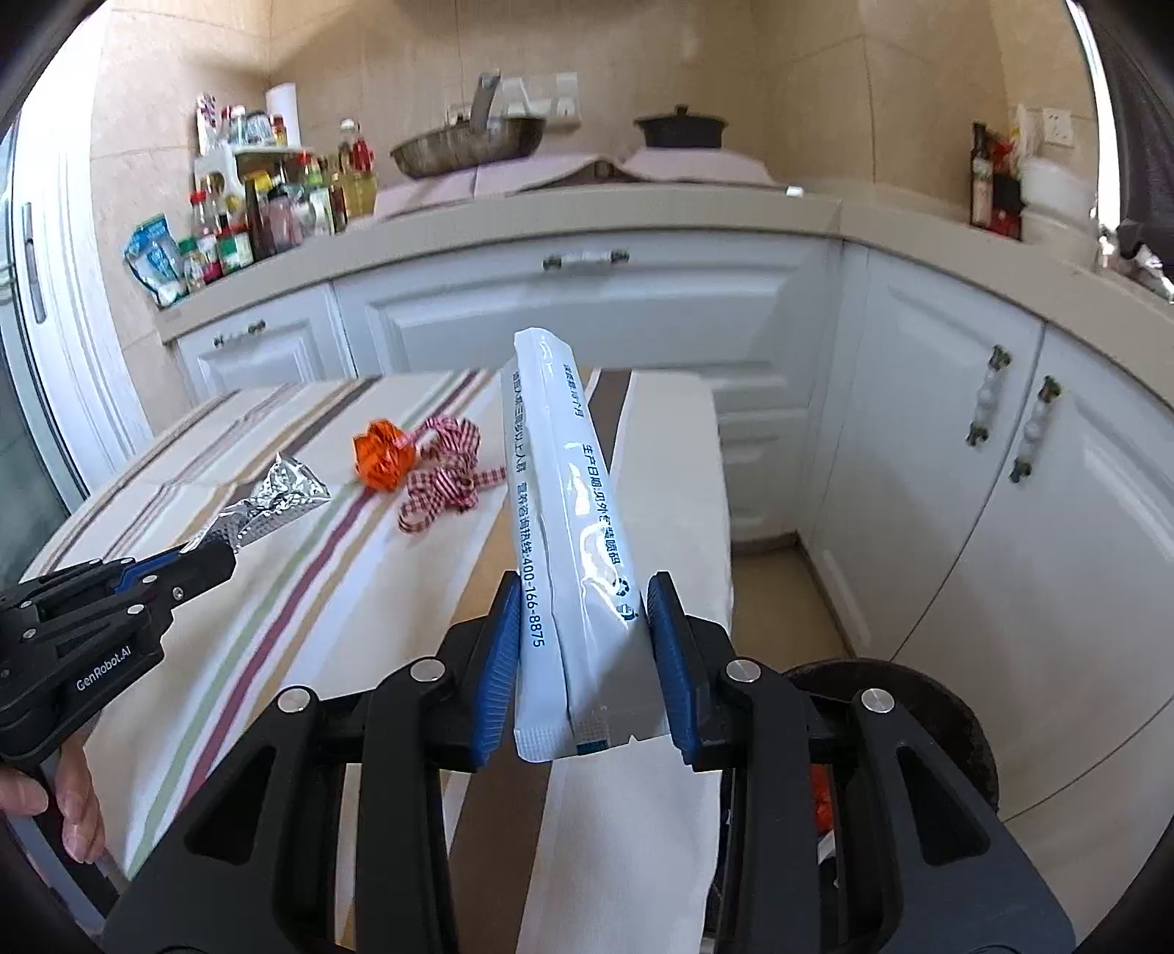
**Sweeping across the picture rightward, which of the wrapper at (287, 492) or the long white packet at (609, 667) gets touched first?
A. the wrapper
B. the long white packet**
A.

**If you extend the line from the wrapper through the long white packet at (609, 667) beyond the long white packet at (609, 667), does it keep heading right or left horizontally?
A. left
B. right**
B.

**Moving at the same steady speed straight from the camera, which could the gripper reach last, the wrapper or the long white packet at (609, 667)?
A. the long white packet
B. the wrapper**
B.

